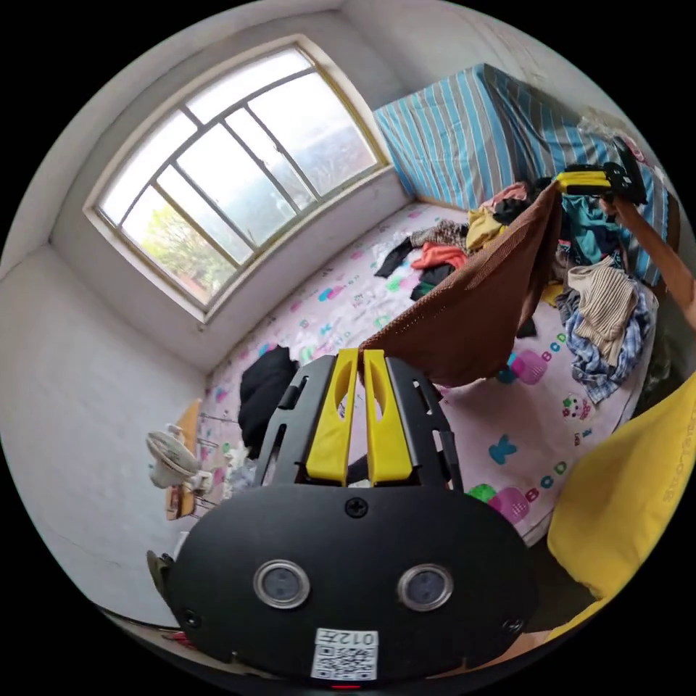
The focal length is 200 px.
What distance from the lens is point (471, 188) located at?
2.974 ft

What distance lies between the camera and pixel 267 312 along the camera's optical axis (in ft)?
6.640

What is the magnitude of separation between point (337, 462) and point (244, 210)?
223.0cm

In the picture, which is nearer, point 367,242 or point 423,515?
point 423,515

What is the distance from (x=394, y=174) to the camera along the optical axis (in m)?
1.427

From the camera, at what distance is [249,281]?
173.7 centimetres

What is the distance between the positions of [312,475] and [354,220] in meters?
2.058

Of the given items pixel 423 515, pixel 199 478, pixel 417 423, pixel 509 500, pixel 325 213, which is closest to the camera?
pixel 423 515

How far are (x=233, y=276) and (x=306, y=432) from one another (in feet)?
7.395

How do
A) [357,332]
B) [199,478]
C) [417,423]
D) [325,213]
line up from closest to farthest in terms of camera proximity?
[417,423]
[199,478]
[357,332]
[325,213]

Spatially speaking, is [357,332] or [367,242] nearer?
[357,332]

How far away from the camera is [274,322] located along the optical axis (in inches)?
72.74

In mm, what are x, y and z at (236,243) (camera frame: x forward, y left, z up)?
(1665, 1134, 1107)

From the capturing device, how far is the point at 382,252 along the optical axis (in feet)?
4.602

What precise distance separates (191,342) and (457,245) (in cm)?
259.4

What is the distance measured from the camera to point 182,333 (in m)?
1.780

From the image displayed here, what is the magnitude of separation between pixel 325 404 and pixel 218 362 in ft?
8.676

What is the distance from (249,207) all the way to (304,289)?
3.275 ft

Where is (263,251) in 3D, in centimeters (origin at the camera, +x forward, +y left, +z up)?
(175.0, 85.6, 100.7)

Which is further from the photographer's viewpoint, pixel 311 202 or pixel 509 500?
pixel 311 202

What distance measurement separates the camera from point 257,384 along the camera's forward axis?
3.870ft

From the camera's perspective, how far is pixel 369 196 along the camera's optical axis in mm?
1533

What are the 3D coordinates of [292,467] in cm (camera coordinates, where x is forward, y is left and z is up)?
(6.2, 2.0, -3.8)
